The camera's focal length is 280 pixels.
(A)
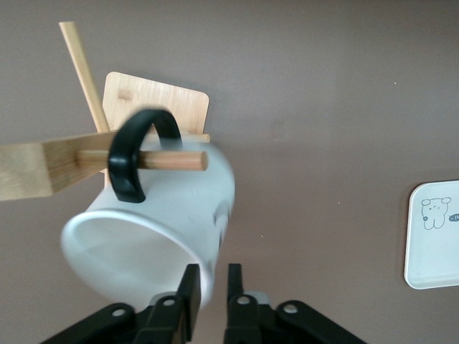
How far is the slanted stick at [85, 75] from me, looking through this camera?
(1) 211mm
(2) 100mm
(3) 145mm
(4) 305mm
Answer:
1
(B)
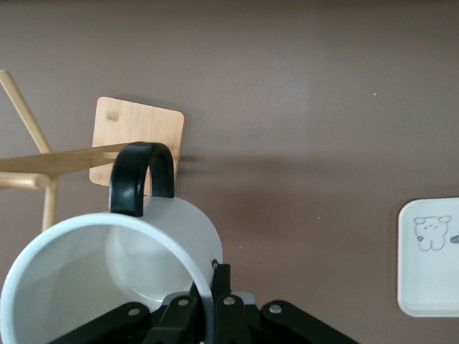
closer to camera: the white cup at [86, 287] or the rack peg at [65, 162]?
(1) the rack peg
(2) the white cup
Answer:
2
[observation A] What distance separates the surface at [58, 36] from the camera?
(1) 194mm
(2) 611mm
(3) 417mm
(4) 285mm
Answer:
3
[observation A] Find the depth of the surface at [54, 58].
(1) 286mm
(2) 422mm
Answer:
2
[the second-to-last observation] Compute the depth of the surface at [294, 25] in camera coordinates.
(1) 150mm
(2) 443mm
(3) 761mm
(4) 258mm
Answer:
2
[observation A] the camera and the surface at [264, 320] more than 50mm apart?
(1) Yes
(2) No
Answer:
1
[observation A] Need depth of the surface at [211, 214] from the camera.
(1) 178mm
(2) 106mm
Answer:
1
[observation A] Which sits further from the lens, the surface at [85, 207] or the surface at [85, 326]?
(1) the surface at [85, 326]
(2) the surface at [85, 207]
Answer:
2
